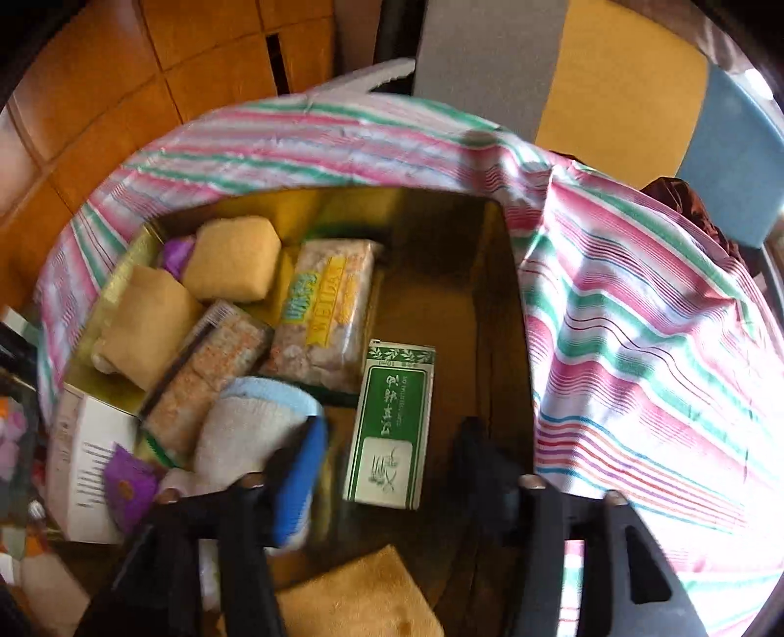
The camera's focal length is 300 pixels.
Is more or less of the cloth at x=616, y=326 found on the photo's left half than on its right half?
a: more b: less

b

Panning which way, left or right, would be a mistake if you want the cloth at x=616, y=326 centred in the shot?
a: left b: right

a

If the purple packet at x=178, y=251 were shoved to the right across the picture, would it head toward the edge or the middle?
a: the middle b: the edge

a

